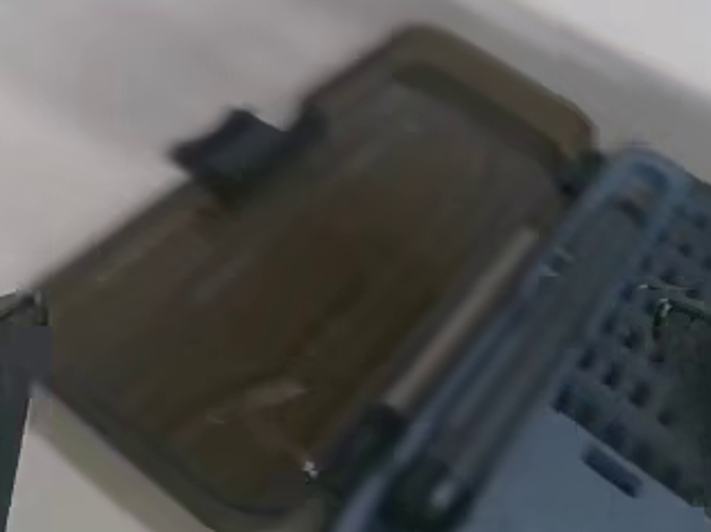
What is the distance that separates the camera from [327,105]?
309 mm

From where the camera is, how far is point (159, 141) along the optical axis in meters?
0.281

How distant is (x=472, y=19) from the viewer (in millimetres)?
383

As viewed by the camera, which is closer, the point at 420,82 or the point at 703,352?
the point at 703,352

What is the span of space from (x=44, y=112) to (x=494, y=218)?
0.148 meters

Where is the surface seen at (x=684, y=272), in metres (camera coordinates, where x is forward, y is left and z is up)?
(0.292, -0.104, -0.002)

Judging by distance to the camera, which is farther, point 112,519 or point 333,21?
point 333,21

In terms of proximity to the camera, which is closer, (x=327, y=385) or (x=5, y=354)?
(x=5, y=354)

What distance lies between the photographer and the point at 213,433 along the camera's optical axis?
0.209 metres

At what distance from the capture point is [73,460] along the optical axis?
0.657 feet

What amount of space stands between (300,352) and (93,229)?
7.0 cm

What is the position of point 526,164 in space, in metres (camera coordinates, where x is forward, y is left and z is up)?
(0.317, -0.059, 0.036)

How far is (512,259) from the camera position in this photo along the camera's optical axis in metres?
0.281

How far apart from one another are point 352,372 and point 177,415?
4.8 centimetres

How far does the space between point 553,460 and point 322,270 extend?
0.080 metres

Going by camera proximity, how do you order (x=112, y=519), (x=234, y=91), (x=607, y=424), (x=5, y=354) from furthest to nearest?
(x=234, y=91), (x=607, y=424), (x=112, y=519), (x=5, y=354)

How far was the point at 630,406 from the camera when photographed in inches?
9.66

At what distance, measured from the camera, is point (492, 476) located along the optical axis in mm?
217

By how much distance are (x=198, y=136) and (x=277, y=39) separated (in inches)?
2.73

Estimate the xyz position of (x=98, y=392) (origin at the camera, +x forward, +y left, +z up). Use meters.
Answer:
(0.207, 0.061, -0.030)

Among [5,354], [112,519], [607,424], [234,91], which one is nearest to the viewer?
[5,354]

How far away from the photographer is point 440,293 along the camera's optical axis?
0.859ft

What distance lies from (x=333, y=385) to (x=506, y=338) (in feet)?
0.171
